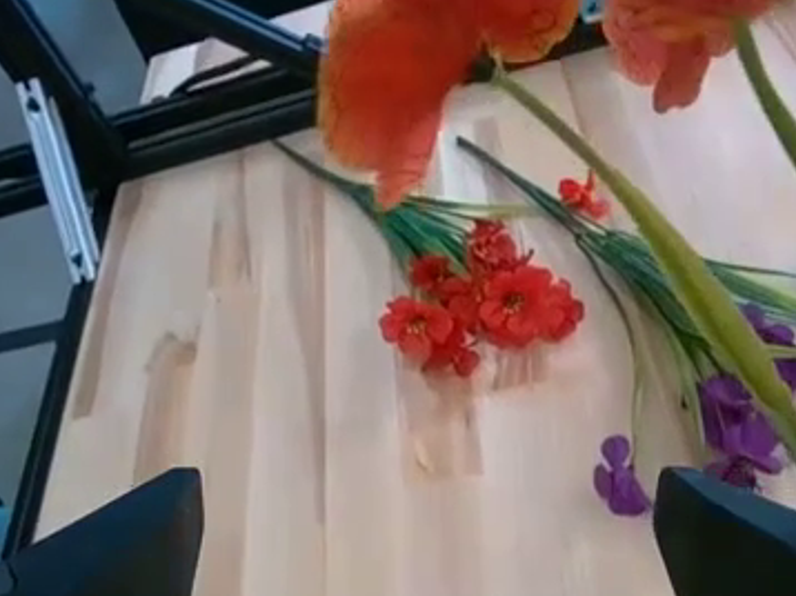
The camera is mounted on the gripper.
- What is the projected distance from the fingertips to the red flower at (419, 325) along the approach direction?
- Around 282mm to go.
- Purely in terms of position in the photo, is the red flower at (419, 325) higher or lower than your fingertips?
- In the photo, the red flower at (419, 325) appears higher than the fingertips.
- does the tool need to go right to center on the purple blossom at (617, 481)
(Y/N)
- Y.
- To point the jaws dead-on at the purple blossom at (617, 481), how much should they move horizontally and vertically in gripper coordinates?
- You'd move 102mm to the right and 109mm down.
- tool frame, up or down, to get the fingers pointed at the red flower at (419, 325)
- Move down.
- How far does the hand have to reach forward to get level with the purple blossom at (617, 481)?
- Looks like 210mm.
